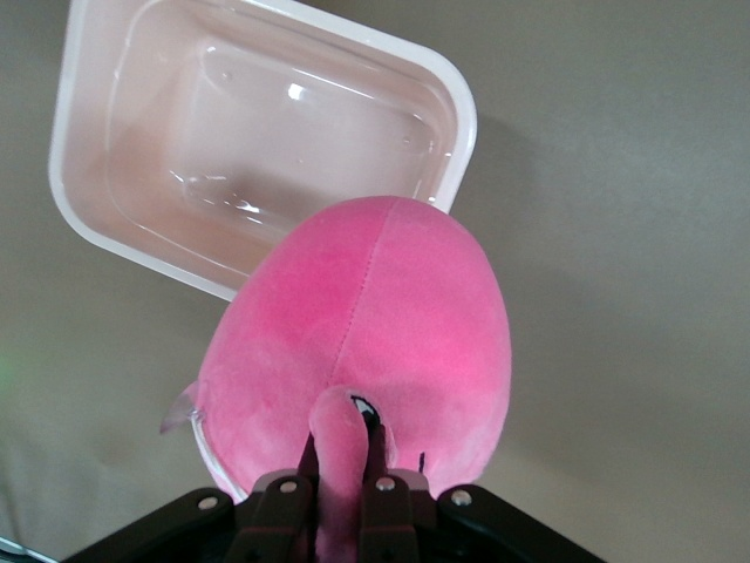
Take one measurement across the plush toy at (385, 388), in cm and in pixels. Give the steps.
Real size ≈ 13.6 cm
Opposite edges: (244, 287), (487, 461)
Apparent size = sqrt((487 - 244)^2 + (461 - 287)^2) = 299 px
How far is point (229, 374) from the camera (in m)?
0.183
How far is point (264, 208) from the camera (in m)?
0.509
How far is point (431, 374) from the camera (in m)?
0.183
